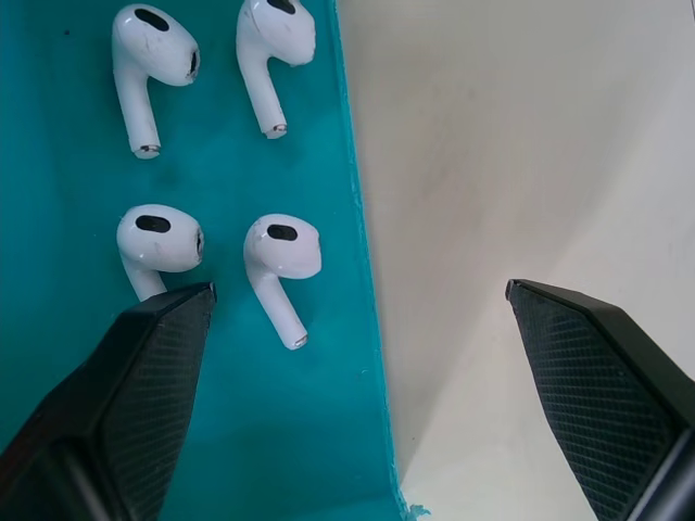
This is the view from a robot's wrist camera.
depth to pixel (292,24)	91 millimeters.
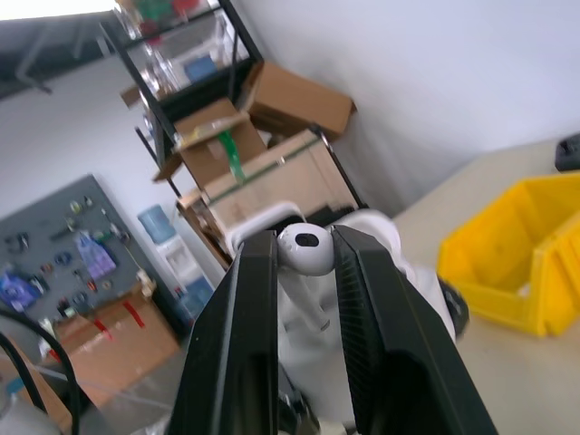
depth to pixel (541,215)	414 millimeters.
